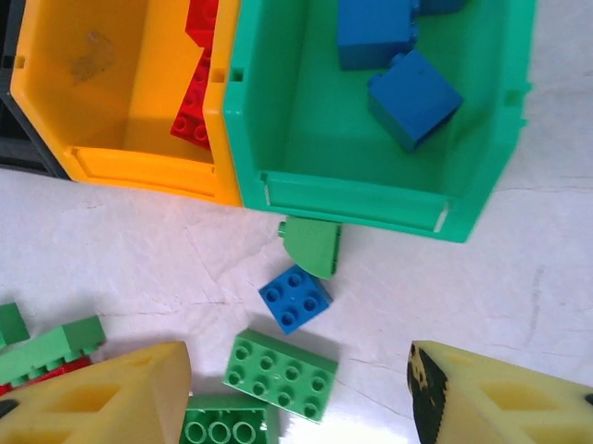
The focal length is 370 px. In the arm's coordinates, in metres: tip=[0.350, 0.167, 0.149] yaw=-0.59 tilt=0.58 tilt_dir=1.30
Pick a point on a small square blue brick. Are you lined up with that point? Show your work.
Small square blue brick: at (295, 298)
Where the gripper would land: (341, 298)
Error right in the image ~ -0.025 m
Error up in the image ~ 0.001 m
Image right, in the arm's axes = (cos(yaw), sin(yaw)) = (cos(-0.59), sin(-0.59)) = (0.831, -0.556)
Image up, in the arm's axes = (-sin(yaw), cos(yaw)) = (0.556, 0.831)
Move = error right * image right + error up * image up = -0.025 * (0.831, -0.556) + 0.001 * (0.556, 0.831) = (-0.020, 0.015) m
New position = tip + move = (0.350, 0.167) + (-0.020, 0.015) = (0.330, 0.182) m
Distance to move = sqrt((-0.020)**2 + 0.015**2) = 0.025 m
Lined up (within 0.02 m)? 0.025 >= 0.02, so no
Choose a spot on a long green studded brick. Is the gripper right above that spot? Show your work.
Long green studded brick: at (280, 373)
Where the gripper would land: (341, 298)
Error right in the image ~ -0.034 m
Error up in the image ~ -0.042 m
Image right, in the arm's axes = (cos(yaw), sin(yaw)) = (cos(-0.59), sin(-0.59)) = (0.831, -0.556)
Image up, in the arm's axes = (-sin(yaw), cos(yaw)) = (0.556, 0.831)
Move = error right * image right + error up * image up = -0.034 * (0.831, -0.556) + (-0.042) * (0.556, 0.831) = (-0.052, -0.016) m
New position = tip + move = (0.350, 0.167) + (-0.052, -0.016) = (0.298, 0.151) m
Distance to move = sqrt((-0.052)**2 + (-0.016)**2) = 0.054 m
Lined up (within 0.02 m)? 0.054 >= 0.02, so no
